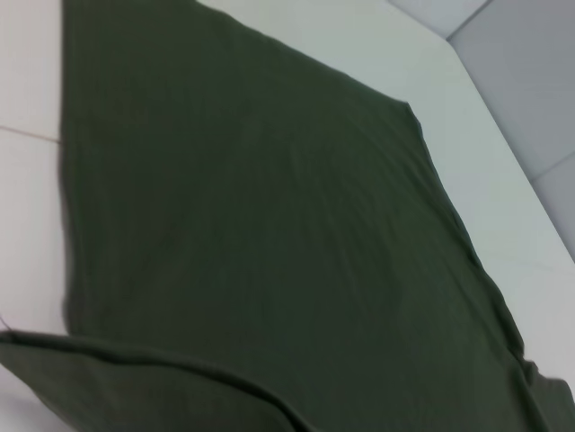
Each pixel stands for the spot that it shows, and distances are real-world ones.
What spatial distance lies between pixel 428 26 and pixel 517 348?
779mm

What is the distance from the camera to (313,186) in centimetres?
54.7

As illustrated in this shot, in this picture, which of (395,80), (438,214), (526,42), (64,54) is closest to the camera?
(64,54)

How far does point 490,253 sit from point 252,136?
38.9 centimetres

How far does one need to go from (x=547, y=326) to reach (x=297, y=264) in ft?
1.399

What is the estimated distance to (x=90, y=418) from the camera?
285 millimetres

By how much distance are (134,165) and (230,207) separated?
8.5cm

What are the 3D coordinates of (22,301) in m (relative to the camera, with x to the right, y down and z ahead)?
(-0.141, 0.045, 0.302)

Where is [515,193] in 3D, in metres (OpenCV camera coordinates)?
(0.398, -0.045, 0.938)

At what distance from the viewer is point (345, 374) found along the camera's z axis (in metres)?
0.425

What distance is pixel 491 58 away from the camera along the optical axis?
1.124m

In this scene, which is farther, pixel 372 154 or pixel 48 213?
pixel 372 154

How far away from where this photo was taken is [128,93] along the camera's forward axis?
0.450 m

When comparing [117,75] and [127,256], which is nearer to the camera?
[127,256]

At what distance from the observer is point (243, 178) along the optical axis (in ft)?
1.585

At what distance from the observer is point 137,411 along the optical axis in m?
0.303

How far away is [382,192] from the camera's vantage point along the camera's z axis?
0.634m

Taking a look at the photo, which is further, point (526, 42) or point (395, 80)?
point (526, 42)

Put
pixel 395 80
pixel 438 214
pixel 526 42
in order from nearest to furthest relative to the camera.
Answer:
pixel 438 214, pixel 395 80, pixel 526 42

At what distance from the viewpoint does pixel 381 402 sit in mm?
434

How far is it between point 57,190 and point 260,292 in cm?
16.1

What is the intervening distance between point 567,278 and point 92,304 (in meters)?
0.776

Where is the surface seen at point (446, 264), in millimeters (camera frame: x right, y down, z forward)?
(190, 51, 633)
